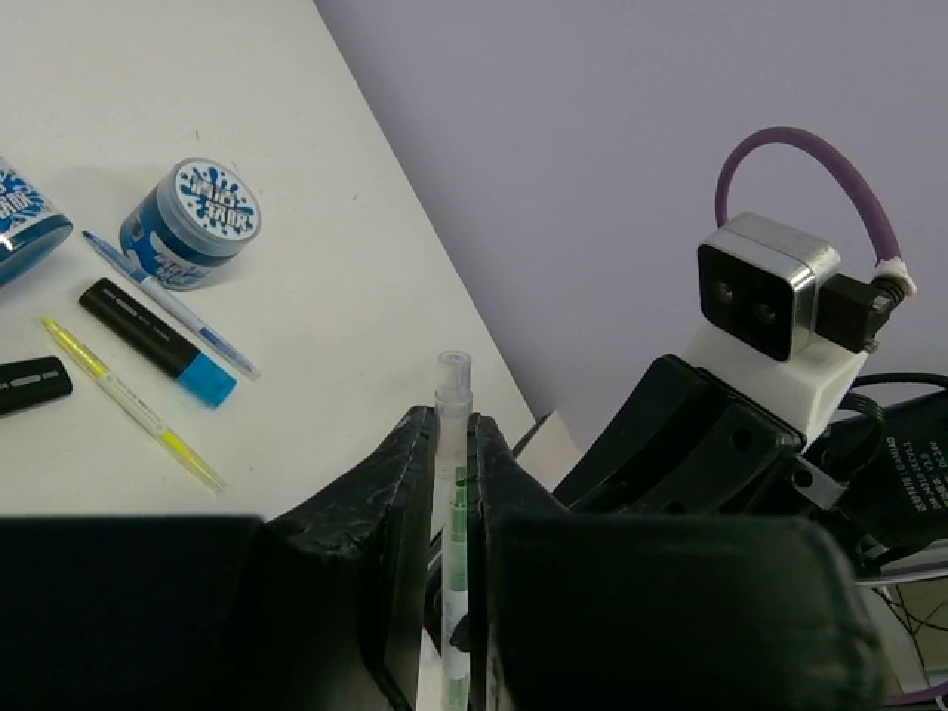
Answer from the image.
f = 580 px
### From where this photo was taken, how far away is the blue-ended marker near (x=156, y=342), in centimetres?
36.6 centimetres

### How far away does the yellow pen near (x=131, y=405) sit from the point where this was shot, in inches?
13.6 inches

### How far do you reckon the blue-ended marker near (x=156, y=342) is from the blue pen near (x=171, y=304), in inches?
1.5 inches

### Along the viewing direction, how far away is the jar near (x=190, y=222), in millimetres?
356 millimetres

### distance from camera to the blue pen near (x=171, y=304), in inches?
15.4 inches

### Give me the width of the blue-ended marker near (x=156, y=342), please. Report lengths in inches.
0.9 inches

